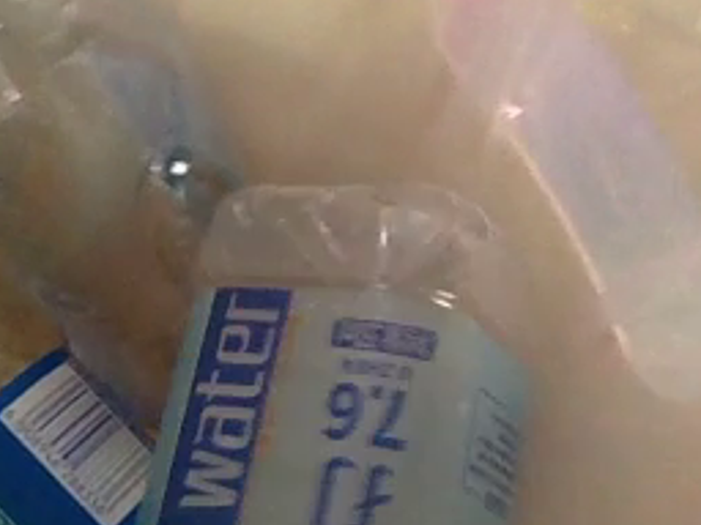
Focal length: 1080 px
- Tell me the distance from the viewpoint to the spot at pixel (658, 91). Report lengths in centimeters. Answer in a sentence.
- The estimated depth of the spot at pixel (658, 91) from the camera is 17.8 centimeters.
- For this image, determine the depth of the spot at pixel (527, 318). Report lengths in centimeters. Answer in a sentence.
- The depth of the spot at pixel (527, 318) is 20.2 centimeters.
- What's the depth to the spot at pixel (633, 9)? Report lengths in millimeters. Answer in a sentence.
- From the lens, the spot at pixel (633, 9) is about 177 millimeters away.
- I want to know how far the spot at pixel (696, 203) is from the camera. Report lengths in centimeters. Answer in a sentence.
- The camera is separated from the spot at pixel (696, 203) by 17.7 centimeters.
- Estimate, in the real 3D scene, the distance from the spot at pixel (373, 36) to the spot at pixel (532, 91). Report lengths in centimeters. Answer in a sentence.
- The direct distance between the spot at pixel (373, 36) and the spot at pixel (532, 91) works out to 3.6 centimeters.
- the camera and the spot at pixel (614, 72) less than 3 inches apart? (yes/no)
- no
